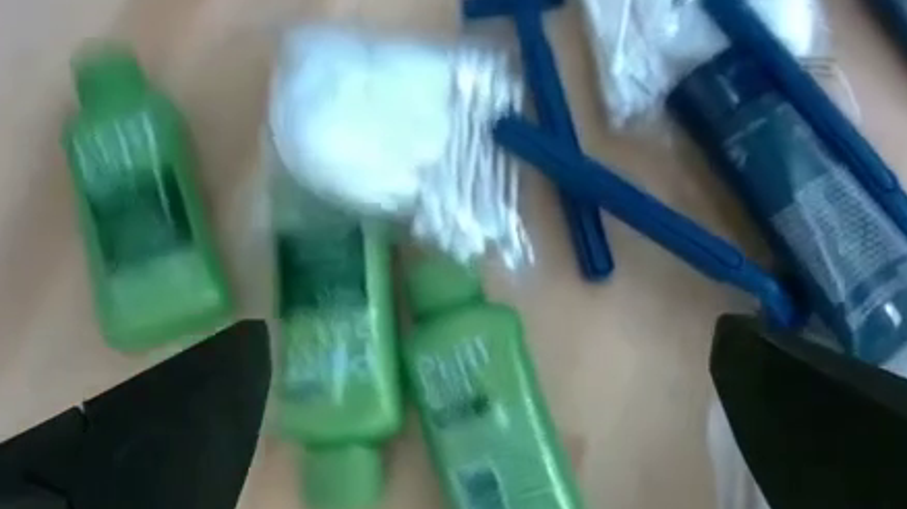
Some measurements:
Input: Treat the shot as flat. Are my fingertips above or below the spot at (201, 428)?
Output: above
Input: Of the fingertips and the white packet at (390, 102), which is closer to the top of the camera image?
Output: the white packet at (390, 102)
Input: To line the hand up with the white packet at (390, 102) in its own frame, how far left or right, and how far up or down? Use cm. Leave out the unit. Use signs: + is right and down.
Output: [-2.6, -2.4]
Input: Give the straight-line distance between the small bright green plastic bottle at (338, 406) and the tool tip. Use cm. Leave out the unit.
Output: 8.7
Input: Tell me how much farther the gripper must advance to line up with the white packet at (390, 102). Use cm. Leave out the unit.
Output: 10.6
